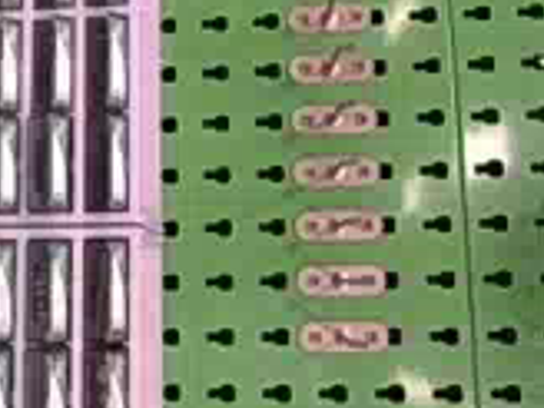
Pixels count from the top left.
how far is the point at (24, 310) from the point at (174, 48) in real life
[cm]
30.5 cm
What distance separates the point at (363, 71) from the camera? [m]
0.693 m
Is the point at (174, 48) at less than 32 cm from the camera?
No
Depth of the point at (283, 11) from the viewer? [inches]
27.4 in
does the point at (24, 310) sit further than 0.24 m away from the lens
Yes
